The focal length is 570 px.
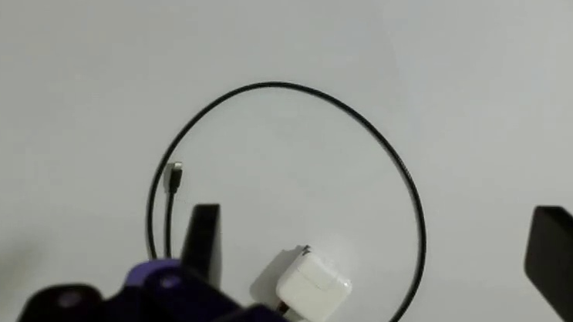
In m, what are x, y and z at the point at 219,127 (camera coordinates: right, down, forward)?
(-0.053, -0.026, 0.443)

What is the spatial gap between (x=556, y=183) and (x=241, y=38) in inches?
10.35

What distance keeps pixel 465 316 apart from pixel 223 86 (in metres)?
0.262

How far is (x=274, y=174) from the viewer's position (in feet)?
1.460

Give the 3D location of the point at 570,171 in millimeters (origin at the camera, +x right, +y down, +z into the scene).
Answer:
(213, 8, 431)

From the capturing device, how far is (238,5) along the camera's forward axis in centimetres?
43.1

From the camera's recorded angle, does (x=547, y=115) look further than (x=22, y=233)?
No

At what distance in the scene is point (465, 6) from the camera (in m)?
0.422

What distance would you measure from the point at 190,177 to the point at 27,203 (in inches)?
5.47

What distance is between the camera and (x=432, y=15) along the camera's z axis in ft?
1.391

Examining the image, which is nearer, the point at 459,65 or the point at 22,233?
the point at 459,65

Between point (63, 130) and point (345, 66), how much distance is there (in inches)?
9.04

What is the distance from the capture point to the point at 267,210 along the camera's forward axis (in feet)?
1.473

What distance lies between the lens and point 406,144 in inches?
17.16

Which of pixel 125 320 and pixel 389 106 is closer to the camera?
pixel 125 320

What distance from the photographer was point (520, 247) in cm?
43.9

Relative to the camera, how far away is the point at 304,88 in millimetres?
433
